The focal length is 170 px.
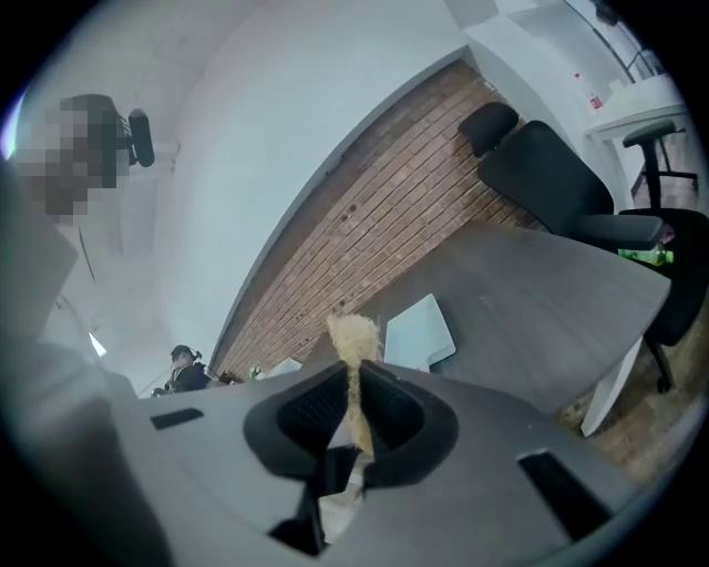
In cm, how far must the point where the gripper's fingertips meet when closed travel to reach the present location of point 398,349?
34.5

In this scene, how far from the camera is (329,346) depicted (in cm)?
85.0

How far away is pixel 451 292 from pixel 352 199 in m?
0.659

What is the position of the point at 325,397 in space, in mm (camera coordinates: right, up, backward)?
(-15, -62, -79)

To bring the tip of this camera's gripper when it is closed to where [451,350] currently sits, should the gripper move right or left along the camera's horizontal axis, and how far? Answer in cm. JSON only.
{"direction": "right", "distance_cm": 19.3}

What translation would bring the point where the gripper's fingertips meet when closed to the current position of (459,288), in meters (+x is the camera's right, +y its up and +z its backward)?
(0.299, 0.034, -0.306)

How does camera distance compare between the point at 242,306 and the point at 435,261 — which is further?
the point at 242,306

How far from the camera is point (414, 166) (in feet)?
2.232

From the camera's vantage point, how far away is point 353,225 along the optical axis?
2.844 feet

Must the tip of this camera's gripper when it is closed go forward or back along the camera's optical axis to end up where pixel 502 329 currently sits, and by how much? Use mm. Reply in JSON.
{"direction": "forward", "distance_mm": 119}

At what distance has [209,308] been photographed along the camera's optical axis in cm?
135.3

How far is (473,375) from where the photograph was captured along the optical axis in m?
0.211

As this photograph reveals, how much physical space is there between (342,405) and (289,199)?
2.899 feet

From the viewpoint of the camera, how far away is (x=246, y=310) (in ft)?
4.574

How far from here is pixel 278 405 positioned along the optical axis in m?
0.055

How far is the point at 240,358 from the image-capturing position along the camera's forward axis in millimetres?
1848

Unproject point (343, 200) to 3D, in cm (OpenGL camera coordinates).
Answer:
(-4.6, 42.5, -83.0)

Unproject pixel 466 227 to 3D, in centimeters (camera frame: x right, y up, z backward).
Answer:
(52.9, 25.0, -66.7)

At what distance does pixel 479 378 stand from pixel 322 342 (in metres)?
0.910

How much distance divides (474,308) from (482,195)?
0.676 meters

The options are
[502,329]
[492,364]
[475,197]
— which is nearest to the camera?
[492,364]

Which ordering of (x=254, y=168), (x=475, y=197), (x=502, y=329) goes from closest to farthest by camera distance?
(x=502, y=329) < (x=475, y=197) < (x=254, y=168)

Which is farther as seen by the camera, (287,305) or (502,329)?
(287,305)

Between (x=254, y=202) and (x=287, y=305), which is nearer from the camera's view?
(x=254, y=202)

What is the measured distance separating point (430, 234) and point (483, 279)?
0.487 meters

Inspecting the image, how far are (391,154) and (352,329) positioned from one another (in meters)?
0.883

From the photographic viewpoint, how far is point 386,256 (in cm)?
88.2
